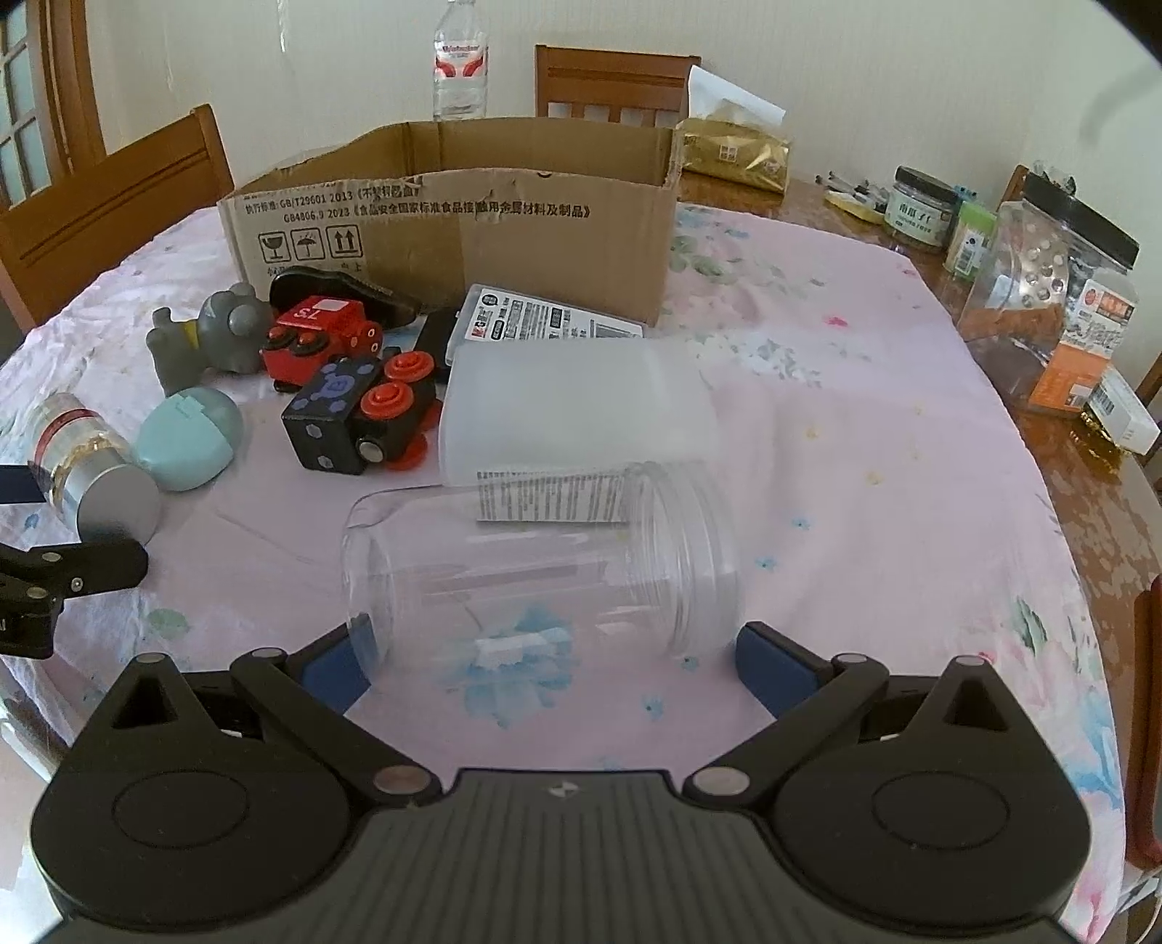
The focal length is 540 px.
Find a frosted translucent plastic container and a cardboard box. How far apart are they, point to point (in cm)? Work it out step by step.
Frosted translucent plastic container: pixel (595, 401), depth ~ 16.3 cm
Cardboard box: pixel (554, 208), depth ~ 21.6 cm
Gap in the image plane ~ 10.0 cm
Depth gap = 21.6 - 16.3 = 5.3 cm
Straight-line distance = sqrt(gap in the image plane**2 + depth gap**2) = sqrt(10.0**2 + 5.3**2) = 11.3 cm
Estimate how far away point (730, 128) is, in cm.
47.0
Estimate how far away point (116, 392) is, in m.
0.230
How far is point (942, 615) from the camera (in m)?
0.155
